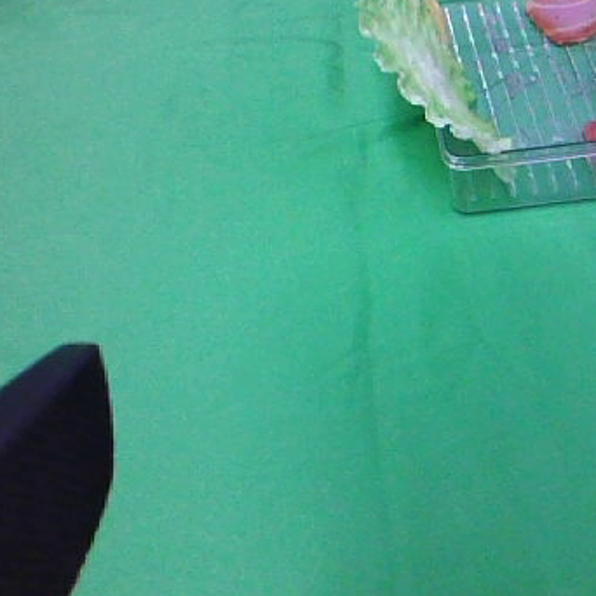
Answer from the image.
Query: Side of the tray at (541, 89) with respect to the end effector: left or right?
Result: right
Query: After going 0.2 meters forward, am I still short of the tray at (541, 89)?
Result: yep
